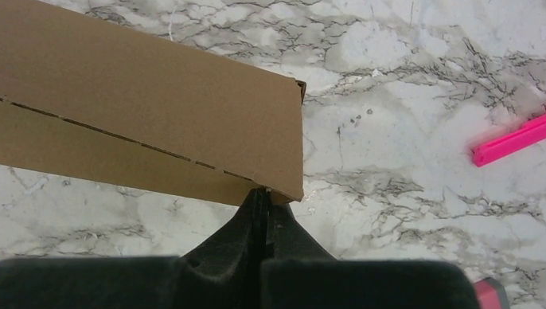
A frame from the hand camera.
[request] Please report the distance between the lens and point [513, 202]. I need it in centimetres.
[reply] 36.4 centimetres
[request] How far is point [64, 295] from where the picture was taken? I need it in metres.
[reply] 0.032 metres
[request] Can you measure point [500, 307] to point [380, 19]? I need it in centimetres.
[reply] 32.7 centimetres
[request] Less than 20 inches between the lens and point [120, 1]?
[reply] yes
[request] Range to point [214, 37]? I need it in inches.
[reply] 12.4 inches
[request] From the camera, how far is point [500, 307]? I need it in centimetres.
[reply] 36.2 centimetres
